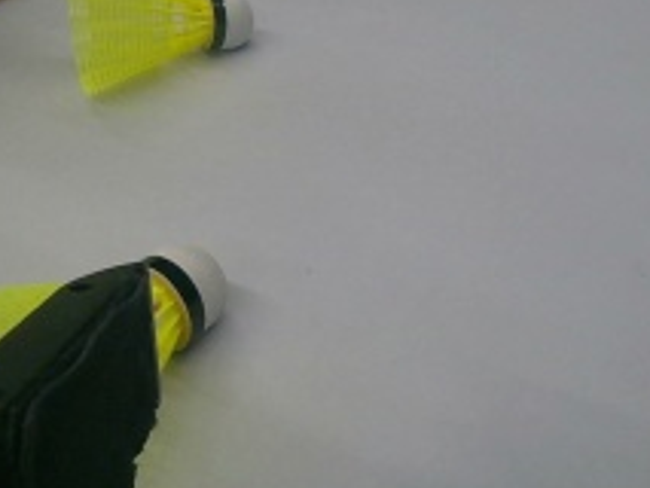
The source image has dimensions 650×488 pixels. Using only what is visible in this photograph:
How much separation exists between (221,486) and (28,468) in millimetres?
105

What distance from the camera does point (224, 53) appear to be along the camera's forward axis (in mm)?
318

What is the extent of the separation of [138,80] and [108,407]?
25.2 centimetres

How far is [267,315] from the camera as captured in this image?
0.653 feet

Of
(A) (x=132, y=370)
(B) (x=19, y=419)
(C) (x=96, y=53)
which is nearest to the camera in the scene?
(B) (x=19, y=419)

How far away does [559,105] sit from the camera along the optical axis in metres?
0.267

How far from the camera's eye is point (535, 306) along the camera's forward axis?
193mm

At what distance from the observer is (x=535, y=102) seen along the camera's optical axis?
26.9cm

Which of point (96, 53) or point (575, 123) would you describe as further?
point (96, 53)

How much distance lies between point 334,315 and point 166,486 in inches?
2.58

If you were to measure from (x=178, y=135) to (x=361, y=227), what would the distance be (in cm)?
9.4

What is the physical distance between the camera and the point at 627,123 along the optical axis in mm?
254

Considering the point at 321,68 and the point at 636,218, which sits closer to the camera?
the point at 636,218

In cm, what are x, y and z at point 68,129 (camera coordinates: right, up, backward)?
(-10.6, 4.7, -28.1)

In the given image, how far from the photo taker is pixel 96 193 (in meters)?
0.248

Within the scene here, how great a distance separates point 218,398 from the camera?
0.180 m

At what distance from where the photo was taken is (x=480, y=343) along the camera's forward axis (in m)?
0.185

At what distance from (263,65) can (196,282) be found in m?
0.156

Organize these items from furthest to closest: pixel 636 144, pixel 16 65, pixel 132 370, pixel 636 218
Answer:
pixel 16 65 > pixel 636 144 > pixel 636 218 > pixel 132 370

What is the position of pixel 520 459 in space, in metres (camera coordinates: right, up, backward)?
(0.048, -0.053, -0.159)

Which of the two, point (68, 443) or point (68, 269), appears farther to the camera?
point (68, 269)

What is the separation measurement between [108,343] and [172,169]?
18.2 cm

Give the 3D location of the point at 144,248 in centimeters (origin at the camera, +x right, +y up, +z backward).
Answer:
(-6.0, -0.2, -22.5)
